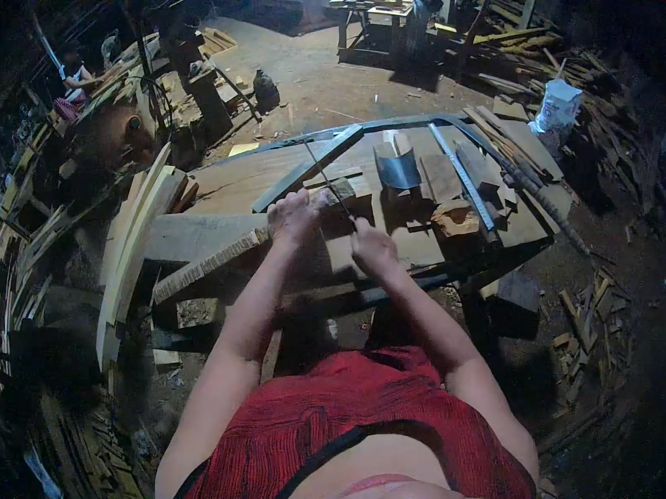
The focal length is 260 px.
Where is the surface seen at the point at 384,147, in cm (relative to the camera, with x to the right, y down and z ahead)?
(13.4, -26.7, 62.3)

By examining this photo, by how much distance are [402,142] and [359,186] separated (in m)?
0.202

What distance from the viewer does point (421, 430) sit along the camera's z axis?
18.6 centimetres

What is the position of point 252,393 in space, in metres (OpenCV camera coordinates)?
(-0.087, 0.154, 0.234)

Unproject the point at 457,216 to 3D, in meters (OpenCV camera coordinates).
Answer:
(0.273, -0.073, 0.515)

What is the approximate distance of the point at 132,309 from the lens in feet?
1.700

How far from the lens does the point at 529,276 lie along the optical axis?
1.005m

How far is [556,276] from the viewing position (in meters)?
1.052

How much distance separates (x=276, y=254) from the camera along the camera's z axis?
40.1 cm

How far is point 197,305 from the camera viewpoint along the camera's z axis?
1281 mm

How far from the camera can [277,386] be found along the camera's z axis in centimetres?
25.0

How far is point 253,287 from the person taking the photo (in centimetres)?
36.1

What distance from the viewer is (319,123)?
1.637 metres

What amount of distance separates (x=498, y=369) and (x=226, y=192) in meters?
1.340
